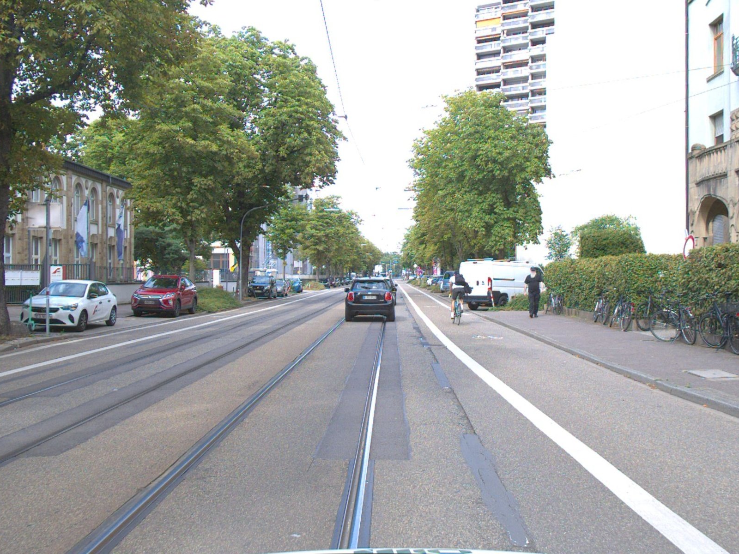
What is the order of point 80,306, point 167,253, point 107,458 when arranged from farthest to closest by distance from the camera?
point 167,253 > point 80,306 > point 107,458

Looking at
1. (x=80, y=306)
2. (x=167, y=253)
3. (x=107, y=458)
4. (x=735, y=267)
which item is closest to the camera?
(x=107, y=458)

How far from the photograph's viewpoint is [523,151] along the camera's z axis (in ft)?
142

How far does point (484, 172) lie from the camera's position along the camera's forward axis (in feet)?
144

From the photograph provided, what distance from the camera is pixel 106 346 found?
1744 centimetres

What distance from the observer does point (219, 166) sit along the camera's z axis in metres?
35.1

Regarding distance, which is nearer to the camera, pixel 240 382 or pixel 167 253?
pixel 240 382

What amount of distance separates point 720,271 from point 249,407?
10.2 m

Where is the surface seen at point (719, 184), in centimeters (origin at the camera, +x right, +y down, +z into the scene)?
(1104, -277, 2344)

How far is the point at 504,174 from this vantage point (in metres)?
43.6

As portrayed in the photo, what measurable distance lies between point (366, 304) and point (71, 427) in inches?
665

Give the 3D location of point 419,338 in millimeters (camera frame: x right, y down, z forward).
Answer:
(1267, 1481, 18800)

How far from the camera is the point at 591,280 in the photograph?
23963 mm

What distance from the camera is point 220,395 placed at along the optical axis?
9.77 metres

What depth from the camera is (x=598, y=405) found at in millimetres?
8878

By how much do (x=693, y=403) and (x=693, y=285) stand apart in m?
7.52

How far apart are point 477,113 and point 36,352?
33.7m

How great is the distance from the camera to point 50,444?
22.9 ft

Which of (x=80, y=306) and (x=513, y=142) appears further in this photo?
(x=513, y=142)

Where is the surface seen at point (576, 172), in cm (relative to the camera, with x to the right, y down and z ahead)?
(1638, -788, 5881)

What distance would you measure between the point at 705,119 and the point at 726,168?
7024 mm

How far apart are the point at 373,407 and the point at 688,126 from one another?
2666 cm

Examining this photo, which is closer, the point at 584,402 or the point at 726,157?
the point at 584,402
